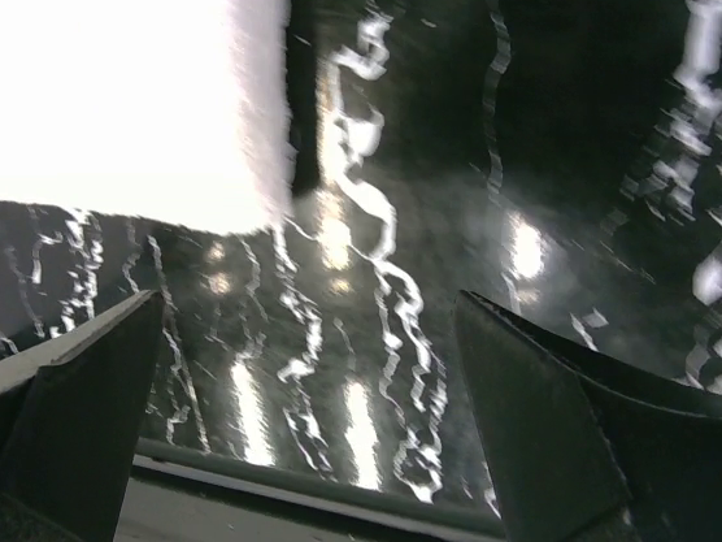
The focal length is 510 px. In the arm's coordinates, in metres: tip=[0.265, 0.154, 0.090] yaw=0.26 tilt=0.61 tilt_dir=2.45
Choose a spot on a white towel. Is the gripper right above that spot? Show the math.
White towel: at (86, 64)
Going straight down, the gripper lands at: (378, 215)
Error right in the image ≈ -0.130 m
Error up in the image ≈ 0.061 m
Image right, in the arm's axes = (cos(yaw), sin(yaw)) = (cos(0.26), sin(0.26)) = (0.966, 0.257)
Image up, in the arm's axes = (-sin(yaw), cos(yaw)) = (-0.257, 0.966)
Move = error right · image right + error up · image up = -0.130 · (0.966, 0.257) + 0.061 · (-0.257, 0.966) = (-0.141, 0.026) m
Target = tip + move = (0.265, 0.154) + (-0.141, 0.026) = (0.124, 0.180) m
Distance to move = √((-0.141)² + 0.026²) = 0.143 m
Lined up (within 0.02 m)? 0.143 ≥ 0.02, so no
